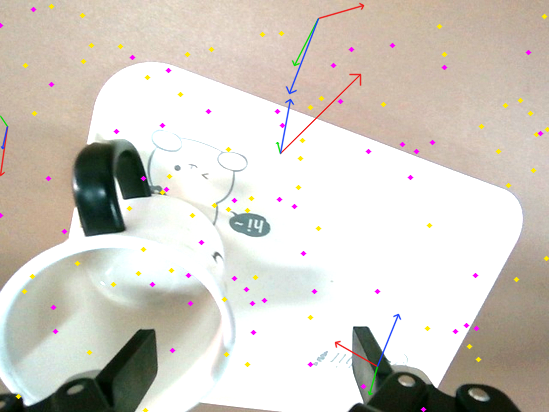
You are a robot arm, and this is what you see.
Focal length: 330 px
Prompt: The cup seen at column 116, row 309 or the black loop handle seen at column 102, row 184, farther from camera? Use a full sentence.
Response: Of the two, the cup seen at column 116, row 309 and the black loop handle seen at column 102, row 184, the farther is the cup.

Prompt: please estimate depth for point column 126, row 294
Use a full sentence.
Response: In camera coordinates, point column 126, row 294 has a depth of 219 mm.

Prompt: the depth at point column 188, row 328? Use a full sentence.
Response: The estimated depth of point column 188, row 328 from the camera is 205 mm.

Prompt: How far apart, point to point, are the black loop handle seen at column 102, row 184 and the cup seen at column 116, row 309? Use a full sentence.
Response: A straight line from the black loop handle seen at column 102, row 184 to the cup seen at column 116, row 309 would be 114 mm long.

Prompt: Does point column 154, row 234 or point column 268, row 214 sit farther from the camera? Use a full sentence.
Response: Checking point column 154, row 234 against point column 268, row 214, the farther from the camera turns out to be point column 268, row 214.

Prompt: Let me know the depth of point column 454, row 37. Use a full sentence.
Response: The camera sees point column 454, row 37 at a depth of 214 mm.

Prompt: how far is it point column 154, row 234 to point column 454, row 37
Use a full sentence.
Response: distance from point column 154, row 234 to point column 454, row 37 is roughly 220 mm

